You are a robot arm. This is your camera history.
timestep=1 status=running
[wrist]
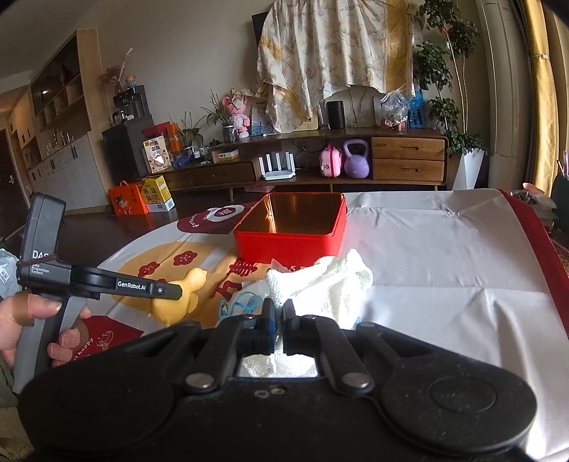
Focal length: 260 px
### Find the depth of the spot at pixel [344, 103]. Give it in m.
1.72 m

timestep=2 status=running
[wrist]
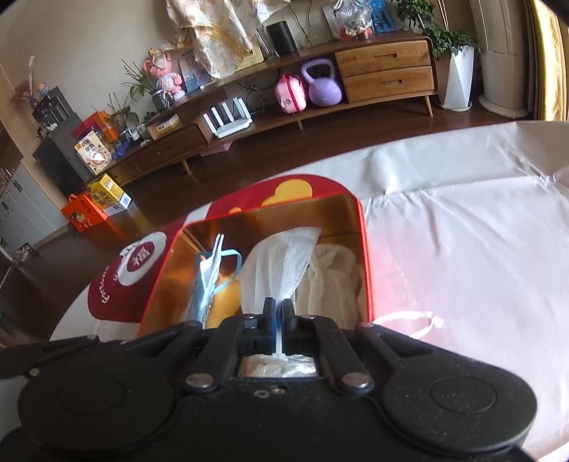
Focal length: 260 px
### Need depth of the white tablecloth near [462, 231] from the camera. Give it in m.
0.21 m

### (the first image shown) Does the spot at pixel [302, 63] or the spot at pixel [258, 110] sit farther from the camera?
The spot at pixel [258, 110]

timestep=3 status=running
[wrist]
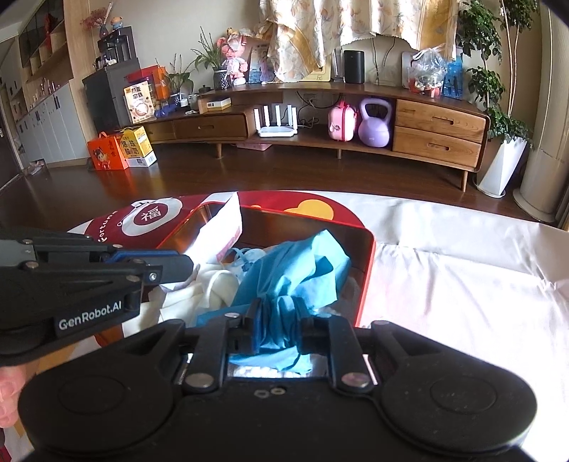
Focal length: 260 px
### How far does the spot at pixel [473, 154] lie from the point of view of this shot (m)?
1.05 m

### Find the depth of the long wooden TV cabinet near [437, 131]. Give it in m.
1.07 m

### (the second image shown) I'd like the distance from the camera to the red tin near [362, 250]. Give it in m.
0.17 m

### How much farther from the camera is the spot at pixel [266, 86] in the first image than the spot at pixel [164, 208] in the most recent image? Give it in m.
1.31 m

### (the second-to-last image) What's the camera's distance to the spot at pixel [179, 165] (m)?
1.81 m

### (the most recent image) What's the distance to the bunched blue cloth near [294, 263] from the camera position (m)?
0.14 m

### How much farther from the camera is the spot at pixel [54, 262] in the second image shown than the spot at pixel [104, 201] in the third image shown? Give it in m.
0.38 m

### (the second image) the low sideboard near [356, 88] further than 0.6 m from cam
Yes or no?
Yes

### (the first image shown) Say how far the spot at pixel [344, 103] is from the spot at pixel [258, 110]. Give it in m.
0.66 m

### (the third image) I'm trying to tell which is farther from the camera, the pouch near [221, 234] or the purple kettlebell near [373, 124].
The purple kettlebell

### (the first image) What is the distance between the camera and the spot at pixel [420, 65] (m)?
1.23 m

